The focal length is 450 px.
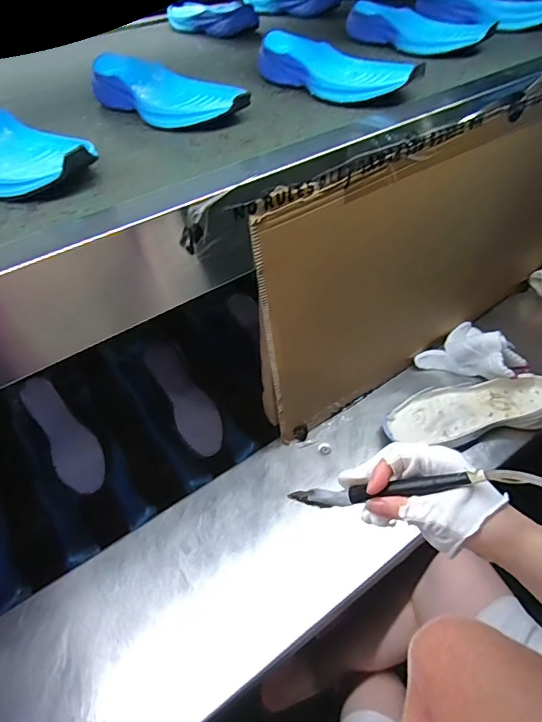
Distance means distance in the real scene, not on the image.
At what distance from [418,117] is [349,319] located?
308 mm

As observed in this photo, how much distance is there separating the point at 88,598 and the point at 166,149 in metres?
0.55

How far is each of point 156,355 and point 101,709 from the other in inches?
19.28

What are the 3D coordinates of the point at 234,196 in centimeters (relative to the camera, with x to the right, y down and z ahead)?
(-3.2, -14.6, 39.4)

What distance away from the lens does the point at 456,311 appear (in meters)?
0.82

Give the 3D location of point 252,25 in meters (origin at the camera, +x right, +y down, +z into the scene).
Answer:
(-0.034, -0.609, 0.810)

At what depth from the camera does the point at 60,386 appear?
2.800ft

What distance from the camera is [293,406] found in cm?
66.4

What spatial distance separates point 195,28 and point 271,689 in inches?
47.39

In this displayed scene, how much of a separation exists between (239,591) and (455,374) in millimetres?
502

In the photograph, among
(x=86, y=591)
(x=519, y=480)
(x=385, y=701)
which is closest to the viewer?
(x=519, y=480)

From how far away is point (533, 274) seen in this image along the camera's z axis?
0.91 metres

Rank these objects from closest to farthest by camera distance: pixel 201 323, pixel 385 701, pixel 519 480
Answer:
pixel 519 480 < pixel 385 701 < pixel 201 323

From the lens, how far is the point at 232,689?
50.7 centimetres

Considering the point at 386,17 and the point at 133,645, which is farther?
the point at 386,17

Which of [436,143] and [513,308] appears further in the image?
[513,308]

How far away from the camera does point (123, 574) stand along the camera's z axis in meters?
0.58

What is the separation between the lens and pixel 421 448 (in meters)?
0.37

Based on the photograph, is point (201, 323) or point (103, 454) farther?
point (201, 323)

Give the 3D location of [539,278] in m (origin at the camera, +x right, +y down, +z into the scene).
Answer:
(0.538, -0.166, 0.895)

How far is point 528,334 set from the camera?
95.2 cm

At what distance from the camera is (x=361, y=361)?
0.74 metres

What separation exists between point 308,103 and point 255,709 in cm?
94.8
